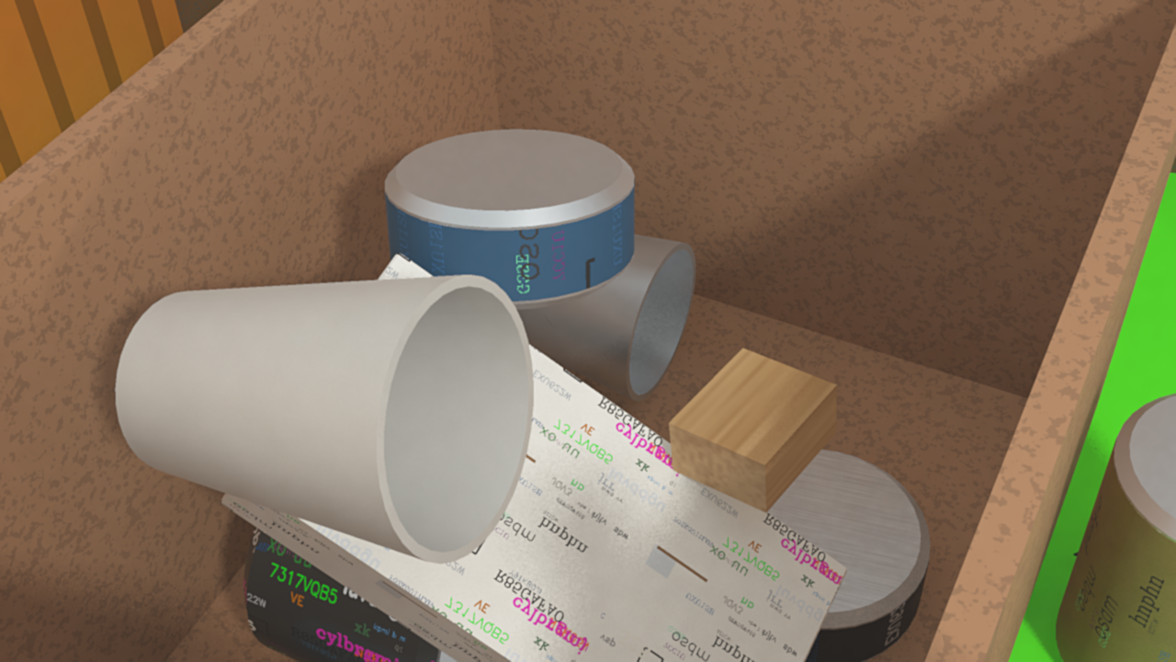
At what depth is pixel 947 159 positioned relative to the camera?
0.578 m

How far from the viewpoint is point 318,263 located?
0.573 m

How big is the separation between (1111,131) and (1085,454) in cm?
15.3

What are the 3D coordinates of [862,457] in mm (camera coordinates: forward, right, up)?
(620, 117, -54)

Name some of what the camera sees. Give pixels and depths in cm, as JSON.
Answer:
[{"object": "cup", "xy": [320, 401], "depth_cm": 35.6}, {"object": "can", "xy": [515, 212], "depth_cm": 46.0}]

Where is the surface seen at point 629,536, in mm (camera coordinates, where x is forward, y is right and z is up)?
(463, 13, -65)

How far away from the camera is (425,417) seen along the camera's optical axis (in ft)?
1.380

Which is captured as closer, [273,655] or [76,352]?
[76,352]

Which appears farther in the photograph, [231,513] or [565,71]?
[565,71]

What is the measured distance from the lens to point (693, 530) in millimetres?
472

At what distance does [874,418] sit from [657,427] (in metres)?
0.095

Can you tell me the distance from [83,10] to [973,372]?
456mm

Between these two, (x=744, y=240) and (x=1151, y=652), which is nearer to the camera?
(x=1151, y=652)

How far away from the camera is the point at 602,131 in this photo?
654 millimetres

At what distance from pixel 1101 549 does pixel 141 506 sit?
33.4cm

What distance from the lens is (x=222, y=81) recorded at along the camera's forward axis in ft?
1.590

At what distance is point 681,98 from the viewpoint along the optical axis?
0.621 meters

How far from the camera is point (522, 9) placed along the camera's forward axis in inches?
24.78
